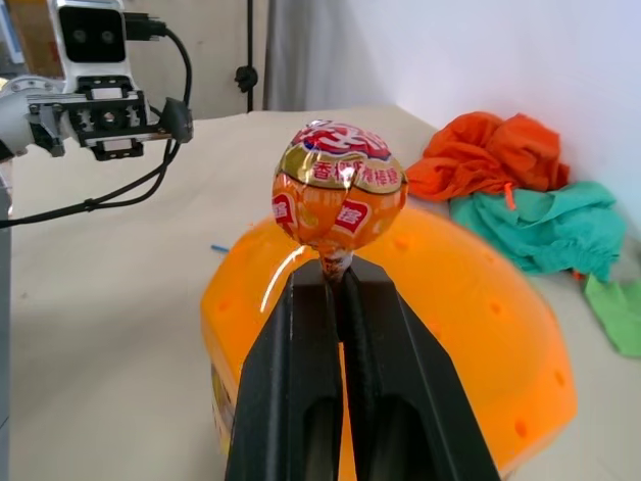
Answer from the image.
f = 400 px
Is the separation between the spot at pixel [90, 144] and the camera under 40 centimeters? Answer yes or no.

yes

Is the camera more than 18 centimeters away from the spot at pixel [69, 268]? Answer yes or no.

yes

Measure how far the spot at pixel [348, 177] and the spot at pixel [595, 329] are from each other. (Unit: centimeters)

roughly 50.6 centimeters

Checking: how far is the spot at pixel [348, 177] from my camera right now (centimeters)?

roughly 7.4 centimeters

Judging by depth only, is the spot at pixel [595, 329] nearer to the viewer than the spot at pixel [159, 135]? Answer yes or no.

no

